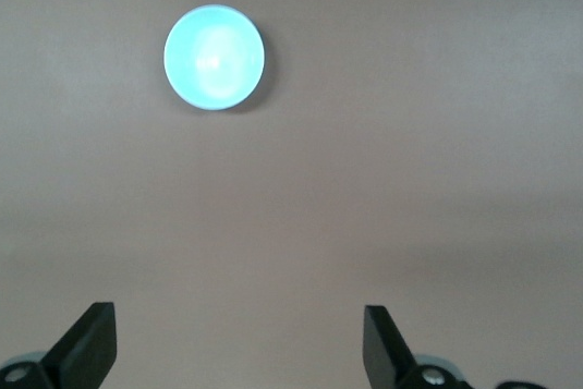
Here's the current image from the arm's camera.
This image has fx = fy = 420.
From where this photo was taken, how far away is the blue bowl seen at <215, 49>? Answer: ~53.0cm
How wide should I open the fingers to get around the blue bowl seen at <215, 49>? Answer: ~12.1cm
